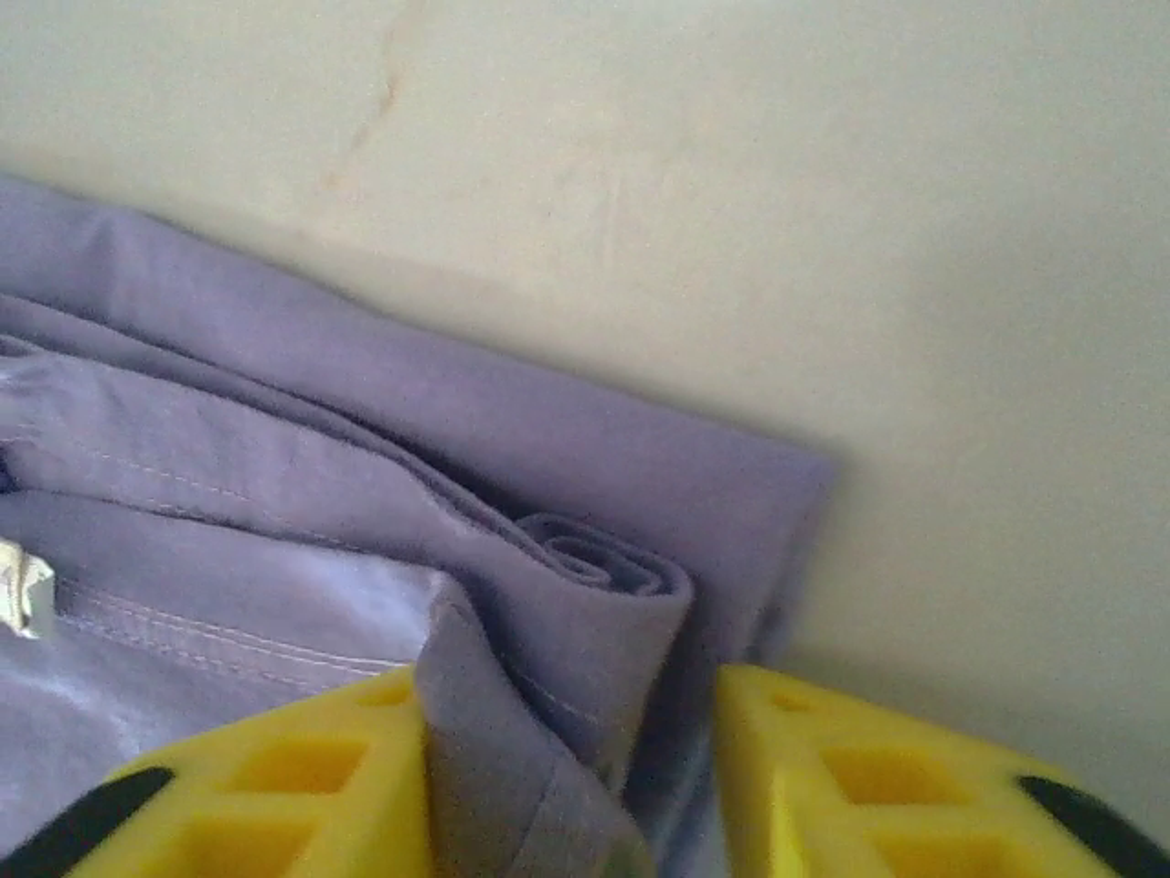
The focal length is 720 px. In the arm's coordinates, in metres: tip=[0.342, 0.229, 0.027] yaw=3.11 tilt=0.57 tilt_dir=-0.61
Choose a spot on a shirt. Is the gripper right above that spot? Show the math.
Shirt: pixel (587, 588)
Spot straight below the gripper: (591, 696)
Error right in the image ≈ 0.003 m
Error up in the image ≈ 0.017 m
Image right, in the arm's axes = (cos(yaw), sin(yaw)) = (cos(3.11), sin(3.11)) = (-1.000, 0.032)
Image up, in the arm's axes = (-sin(yaw), cos(yaw)) = (-0.032, -1.000)
Move = error right · image right + error up · image up = 0.003 · (-1.000, 0.032) + 0.017 · (-0.032, -1.000) = (-0.004, -0.017) m
Goal = tip + move = (0.342, 0.229) + (-0.004, -0.017) = (0.338, 0.212) m
Distance to move = √((-0.004)² + (-0.017)²) = 0.017 m
Lined up (within 0.02 m)? 0.017 < 0.02, so yes
